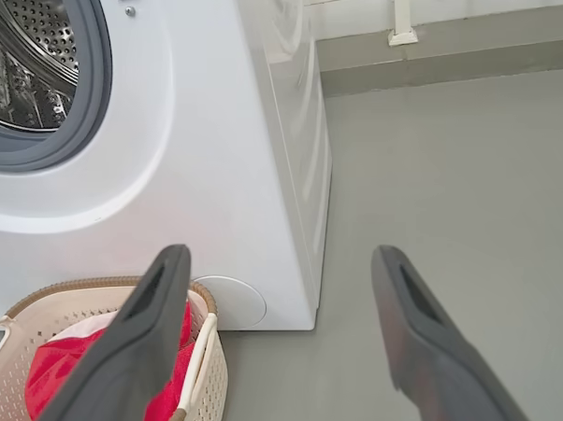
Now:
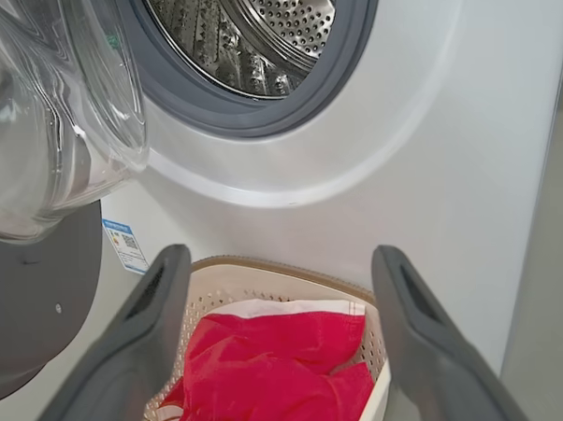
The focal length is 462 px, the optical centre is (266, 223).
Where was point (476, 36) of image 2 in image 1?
[185, 51]
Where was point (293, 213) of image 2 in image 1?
[101, 228]
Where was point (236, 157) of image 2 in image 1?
[35, 190]
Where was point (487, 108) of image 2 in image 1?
[215, 106]
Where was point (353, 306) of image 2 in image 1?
hidden
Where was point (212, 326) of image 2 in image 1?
[50, 352]
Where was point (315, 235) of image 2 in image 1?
[127, 243]
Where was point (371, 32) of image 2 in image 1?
[112, 59]
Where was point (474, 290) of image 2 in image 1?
[265, 255]
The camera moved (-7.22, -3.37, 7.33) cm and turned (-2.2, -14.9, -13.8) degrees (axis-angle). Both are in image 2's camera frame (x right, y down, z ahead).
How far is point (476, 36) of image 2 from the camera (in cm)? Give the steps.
In image 1: (185, 51)
Lens distortion: small
With the camera's turn undone = (185, 51) rotated by (2.2, 14.9, 13.8) degrees = (351, 30)
Parallax in x = 351 - 476 = -125 px
Pixels from centre = 351 - 266 = 85 px
Depth = (focal length * move right - pixels from centre * move ahead) / parallax = (462 * (-7.22) - 85 * 7.33) / (-125) = (-3335.64 - 623.05) / (-125) = -3958.69 / (-125) = 31.7 cm
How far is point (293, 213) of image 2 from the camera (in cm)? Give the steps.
In image 1: (101, 228)
Lens distortion: small
With the camera's turn undone = (101, 228) rotated by (2.2, 14.9, 13.8) degrees = (232, 187)
Parallax in x = 232 - 293 = -61 px
Pixels from centre = 232 - 266 = -34 px
Depth = (focal length * move right - pixels from centre * move ahead) / parallax = (462 * (-7.22) - (-34) * 7.33) / (-61) = (-3335.64 - (-249.22)) / (-61) = -3086.42 / (-61) = 50.6 cm
